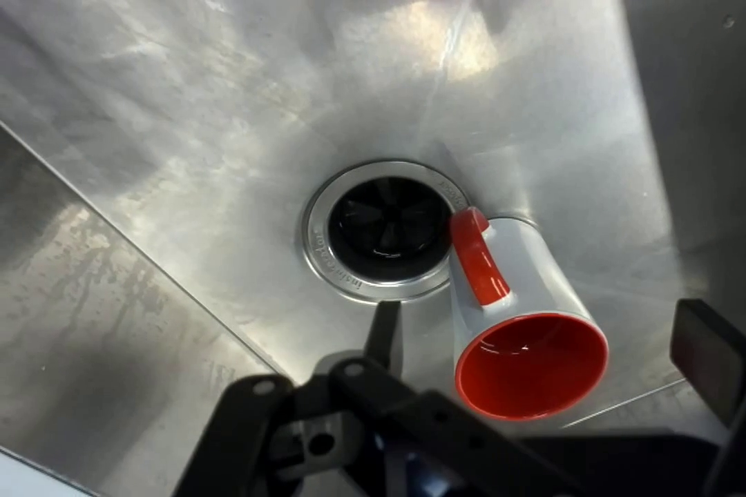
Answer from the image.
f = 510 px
[request] Which side of the mug would I tap, left or right as seen in the image, to move it closer to the drain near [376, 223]?
A) left
B) right
[reply] B)
[request] Which is nearer to bumping into the top border of the picture: the red handle or the mug?
A) the red handle
B) the mug
[reply] A)
[request] Is the list [the mug, the drain] already sorted by image x from smallest to largest, with x growing rightward?
A) yes
B) no
[reply] B)
